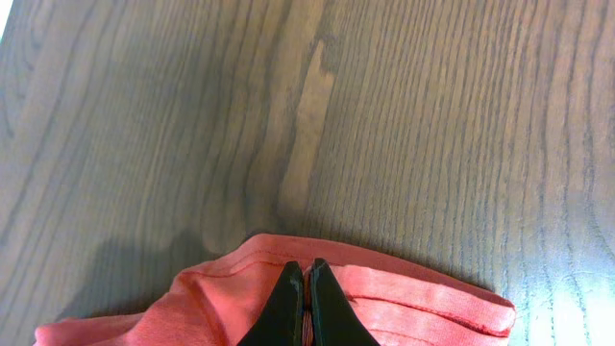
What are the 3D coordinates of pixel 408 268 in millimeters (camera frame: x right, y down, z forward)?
(55, 51, 164)

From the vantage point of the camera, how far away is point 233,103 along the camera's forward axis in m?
0.217

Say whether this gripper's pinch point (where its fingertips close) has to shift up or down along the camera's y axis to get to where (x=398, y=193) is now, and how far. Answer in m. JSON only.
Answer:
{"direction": "up", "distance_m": 0.022}

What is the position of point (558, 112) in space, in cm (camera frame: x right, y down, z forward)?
(13.0, -3.0, 15.8)

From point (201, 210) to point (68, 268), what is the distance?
0.131m

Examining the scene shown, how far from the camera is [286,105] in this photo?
0.205 meters

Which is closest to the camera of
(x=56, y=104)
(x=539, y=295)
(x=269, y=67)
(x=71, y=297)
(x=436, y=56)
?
(x=539, y=295)

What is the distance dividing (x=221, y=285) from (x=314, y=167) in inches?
3.46

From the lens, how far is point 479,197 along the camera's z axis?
16.4 centimetres

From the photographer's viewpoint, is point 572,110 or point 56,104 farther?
point 56,104

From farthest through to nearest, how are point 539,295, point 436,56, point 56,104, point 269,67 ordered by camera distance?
point 56,104, point 269,67, point 436,56, point 539,295

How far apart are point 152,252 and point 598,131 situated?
27.5cm

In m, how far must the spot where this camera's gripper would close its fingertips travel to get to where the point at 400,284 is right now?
0.083

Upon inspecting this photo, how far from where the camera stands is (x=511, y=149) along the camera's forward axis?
0.162 meters

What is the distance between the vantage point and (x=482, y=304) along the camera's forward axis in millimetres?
149

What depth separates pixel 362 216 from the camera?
7.13 inches

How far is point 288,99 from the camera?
0.205 m

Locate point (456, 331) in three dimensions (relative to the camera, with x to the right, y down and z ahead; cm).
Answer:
(7.4, 7.8, 15.1)

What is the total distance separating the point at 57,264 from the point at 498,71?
342mm

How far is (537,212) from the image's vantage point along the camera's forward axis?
0.155 meters

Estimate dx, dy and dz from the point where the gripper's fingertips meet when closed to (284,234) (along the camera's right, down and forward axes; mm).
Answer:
(-12, 4, 99)

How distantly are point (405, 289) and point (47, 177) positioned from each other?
0.979 feet

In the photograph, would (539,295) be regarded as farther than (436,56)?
No

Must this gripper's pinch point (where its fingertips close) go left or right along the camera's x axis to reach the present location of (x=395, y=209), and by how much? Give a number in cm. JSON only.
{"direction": "right", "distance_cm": 5.1}

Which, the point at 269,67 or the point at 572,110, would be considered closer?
the point at 572,110

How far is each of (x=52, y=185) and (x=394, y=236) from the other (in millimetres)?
280

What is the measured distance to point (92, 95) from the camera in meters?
0.261
